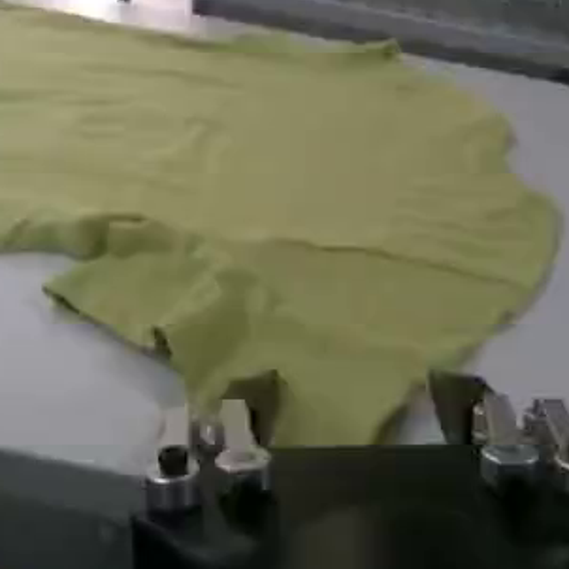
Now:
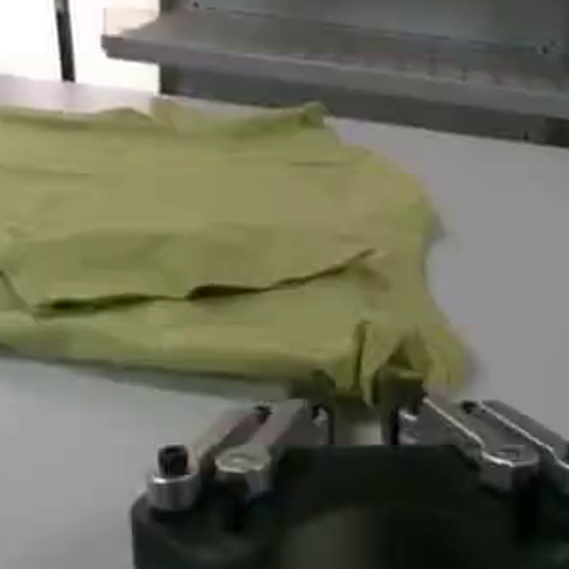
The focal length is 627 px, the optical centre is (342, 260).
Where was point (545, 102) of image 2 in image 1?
[559, 54]
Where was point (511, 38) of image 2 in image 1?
out of view
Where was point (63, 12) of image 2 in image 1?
out of view
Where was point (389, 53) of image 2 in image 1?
[417, 1]
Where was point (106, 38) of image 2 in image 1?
out of view
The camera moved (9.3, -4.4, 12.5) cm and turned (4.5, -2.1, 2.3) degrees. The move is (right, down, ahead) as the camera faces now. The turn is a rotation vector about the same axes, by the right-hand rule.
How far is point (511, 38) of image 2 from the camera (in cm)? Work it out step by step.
Match in image 1: out of view, so can't triangulate
Estimated depth: about 136.5 cm
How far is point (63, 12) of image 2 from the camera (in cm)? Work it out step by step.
Match in image 1: out of view, so can't triangulate
Estimated depth: about 99.8 cm
